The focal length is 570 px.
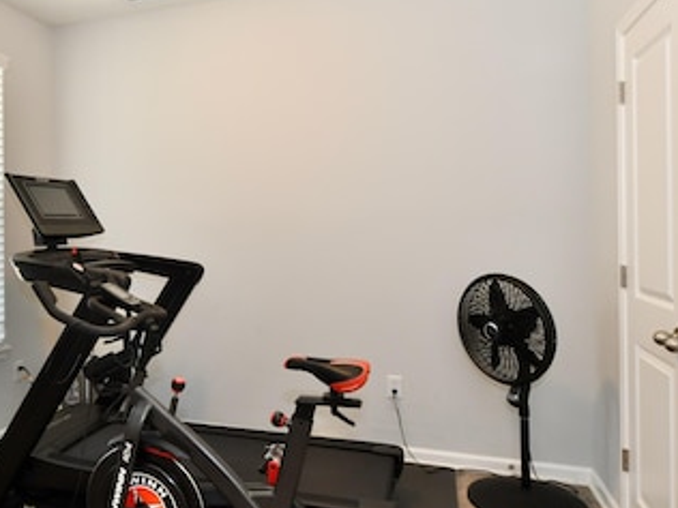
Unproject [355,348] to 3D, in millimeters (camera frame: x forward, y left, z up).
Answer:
(3442, -56, -551)

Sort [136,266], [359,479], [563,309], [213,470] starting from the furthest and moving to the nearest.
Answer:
1. [563,309]
2. [359,479]
3. [136,266]
4. [213,470]

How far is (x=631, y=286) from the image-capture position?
101 inches

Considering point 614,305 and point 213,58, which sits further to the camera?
point 213,58

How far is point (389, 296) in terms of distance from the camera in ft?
11.2

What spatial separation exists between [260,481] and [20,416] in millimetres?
1143

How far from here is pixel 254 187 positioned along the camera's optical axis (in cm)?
355

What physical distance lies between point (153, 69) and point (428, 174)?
1.92 metres

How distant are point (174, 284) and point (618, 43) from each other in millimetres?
2127

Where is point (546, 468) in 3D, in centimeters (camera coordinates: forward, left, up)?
(329, -103, -112)

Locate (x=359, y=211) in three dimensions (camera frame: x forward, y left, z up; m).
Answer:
(3.45, -0.08, 0.26)

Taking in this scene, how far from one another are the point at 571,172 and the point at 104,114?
2.89m

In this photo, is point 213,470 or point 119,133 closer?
point 213,470

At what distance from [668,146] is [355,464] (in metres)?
1.84

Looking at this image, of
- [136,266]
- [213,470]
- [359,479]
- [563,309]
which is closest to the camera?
[213,470]

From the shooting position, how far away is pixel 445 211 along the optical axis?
337 centimetres

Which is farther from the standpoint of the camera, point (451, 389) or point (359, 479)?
point (451, 389)

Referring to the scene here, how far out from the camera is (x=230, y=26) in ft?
11.6

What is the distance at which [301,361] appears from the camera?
1.98 metres

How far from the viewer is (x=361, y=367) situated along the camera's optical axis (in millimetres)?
1956

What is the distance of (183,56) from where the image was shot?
3.61 meters

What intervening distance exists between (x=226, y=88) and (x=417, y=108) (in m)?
1.19

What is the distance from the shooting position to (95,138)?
3.72 meters
